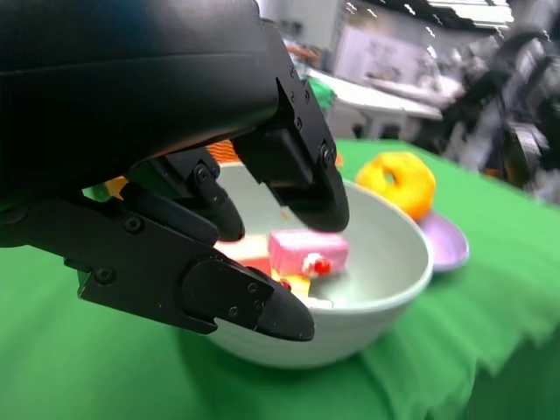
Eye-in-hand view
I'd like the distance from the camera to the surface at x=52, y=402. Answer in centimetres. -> Close to 19.0 cm.
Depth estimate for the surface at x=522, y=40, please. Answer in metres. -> Maybe 1.710 m.
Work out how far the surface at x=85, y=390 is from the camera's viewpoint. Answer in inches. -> The camera is 7.9 in from the surface at x=85, y=390.
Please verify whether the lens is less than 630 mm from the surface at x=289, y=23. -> No.
